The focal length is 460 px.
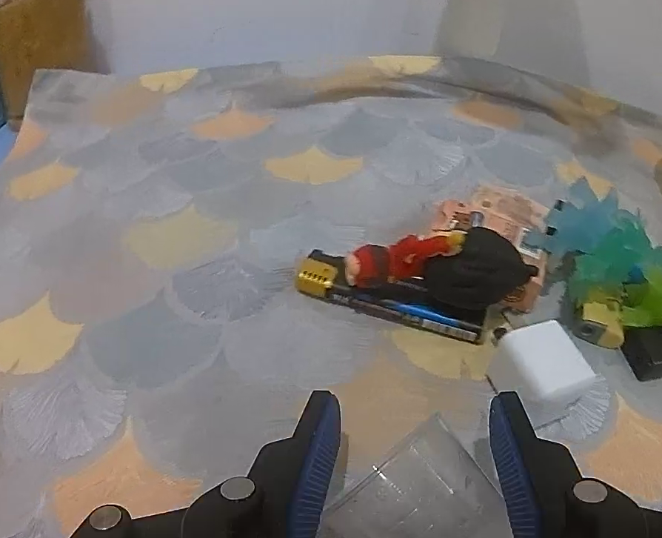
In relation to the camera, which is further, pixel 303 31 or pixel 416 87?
pixel 303 31

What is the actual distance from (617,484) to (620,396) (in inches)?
1.67

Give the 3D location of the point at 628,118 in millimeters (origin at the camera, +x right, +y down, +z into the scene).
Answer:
(283, -153, 359)

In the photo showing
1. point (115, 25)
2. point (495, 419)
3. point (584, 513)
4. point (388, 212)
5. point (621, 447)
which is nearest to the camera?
point (584, 513)

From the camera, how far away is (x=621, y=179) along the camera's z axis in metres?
0.291

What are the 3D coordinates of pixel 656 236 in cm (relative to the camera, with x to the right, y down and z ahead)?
(20.9, -2.4, 24.1)

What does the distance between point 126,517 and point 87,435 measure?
0.267 ft

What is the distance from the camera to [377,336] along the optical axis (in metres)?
0.178

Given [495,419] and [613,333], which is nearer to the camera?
[495,419]

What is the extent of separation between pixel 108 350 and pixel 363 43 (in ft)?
1.135

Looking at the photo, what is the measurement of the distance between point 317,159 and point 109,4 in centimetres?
30.0

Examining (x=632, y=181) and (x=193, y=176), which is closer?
(x=193, y=176)

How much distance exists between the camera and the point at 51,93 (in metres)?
0.310

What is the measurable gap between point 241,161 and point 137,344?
0.468 ft

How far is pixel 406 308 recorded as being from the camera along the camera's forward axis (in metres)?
0.177

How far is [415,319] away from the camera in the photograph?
177 millimetres

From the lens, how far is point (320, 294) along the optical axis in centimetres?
18.9

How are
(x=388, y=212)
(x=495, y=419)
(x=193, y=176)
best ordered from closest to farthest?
(x=495, y=419), (x=388, y=212), (x=193, y=176)

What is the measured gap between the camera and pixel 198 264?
0.205 m

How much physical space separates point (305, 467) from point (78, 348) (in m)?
0.127

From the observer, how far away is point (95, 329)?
0.174 m

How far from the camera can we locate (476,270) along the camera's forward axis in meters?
0.161

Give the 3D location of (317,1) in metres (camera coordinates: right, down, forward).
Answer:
(-0.022, -0.240, 0.362)
